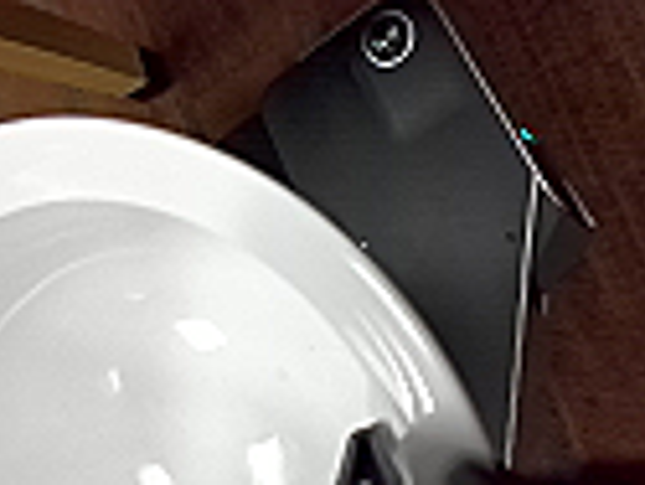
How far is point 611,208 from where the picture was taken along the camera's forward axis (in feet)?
2.03

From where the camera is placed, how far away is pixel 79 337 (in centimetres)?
17.2

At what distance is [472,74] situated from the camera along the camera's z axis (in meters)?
0.41

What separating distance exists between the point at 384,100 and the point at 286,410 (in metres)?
0.36

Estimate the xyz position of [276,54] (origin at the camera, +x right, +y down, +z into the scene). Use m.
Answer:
(-0.081, -0.333, 0.824)

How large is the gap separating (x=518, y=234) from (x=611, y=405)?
16.62 inches

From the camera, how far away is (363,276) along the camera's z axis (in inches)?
4.99

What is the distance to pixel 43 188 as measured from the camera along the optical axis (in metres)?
0.15

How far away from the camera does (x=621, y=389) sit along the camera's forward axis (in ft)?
2.08

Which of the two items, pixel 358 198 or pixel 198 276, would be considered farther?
pixel 358 198

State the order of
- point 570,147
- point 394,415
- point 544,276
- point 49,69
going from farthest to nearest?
point 49,69
point 570,147
point 544,276
point 394,415

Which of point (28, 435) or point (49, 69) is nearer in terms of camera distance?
point (28, 435)

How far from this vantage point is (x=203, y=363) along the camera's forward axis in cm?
17.1

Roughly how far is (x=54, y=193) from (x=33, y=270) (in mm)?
36

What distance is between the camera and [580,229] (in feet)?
1.37

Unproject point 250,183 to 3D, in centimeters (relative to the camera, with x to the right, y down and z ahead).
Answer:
(-2.1, -1.7, 13.4)

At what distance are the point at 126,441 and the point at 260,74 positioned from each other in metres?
0.77

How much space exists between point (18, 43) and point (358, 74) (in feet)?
1.84

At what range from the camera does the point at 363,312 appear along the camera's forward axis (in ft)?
0.43

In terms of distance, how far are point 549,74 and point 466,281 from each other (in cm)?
39.2

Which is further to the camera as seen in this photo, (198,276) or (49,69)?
(49,69)

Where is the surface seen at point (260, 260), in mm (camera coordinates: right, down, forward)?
(-19, 6, 147)

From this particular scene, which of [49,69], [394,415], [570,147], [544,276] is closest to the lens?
[394,415]
